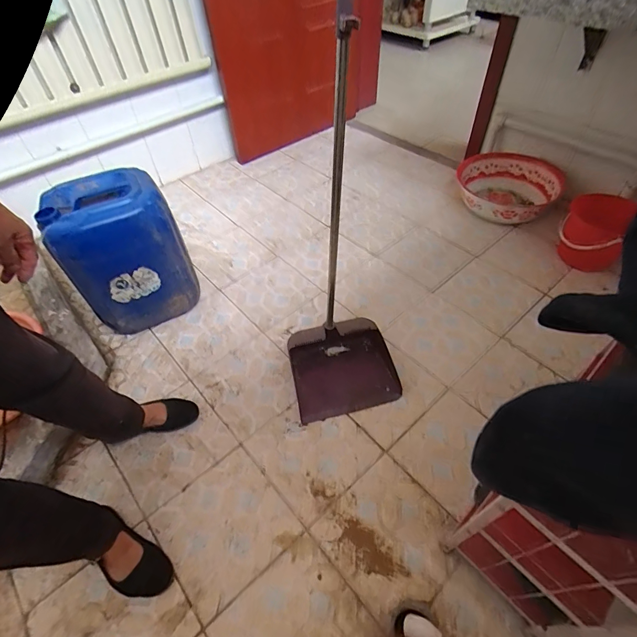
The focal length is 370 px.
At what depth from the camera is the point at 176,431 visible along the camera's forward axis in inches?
37.33

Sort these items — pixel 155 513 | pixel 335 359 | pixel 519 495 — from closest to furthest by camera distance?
pixel 519 495
pixel 155 513
pixel 335 359

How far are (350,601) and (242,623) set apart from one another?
0.208 m

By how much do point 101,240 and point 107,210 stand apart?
0.075 meters

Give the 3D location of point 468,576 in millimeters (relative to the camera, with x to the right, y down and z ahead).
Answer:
(294, 508, 734)

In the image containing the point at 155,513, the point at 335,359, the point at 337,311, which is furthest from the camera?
the point at 337,311

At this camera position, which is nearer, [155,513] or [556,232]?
[155,513]

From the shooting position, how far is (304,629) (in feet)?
2.285

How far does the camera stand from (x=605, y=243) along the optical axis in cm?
111.8

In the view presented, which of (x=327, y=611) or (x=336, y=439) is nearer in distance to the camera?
(x=327, y=611)

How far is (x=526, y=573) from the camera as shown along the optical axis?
0.562 meters

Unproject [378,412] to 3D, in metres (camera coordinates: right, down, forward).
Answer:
(0.154, 0.242, 0.966)

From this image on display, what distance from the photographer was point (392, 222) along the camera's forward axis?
146.7cm

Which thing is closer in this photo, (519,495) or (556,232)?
(519,495)

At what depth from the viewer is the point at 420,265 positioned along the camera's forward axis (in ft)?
4.294

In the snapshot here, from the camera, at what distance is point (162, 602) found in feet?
2.359

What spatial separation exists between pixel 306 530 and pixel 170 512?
0.302m

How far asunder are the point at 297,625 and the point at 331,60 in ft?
5.578

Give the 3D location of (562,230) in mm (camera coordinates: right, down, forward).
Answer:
(833, -300, 1277)

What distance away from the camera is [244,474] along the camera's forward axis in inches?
34.43

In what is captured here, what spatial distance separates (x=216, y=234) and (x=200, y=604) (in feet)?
3.792

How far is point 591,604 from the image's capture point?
471 millimetres

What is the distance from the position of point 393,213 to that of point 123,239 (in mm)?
990
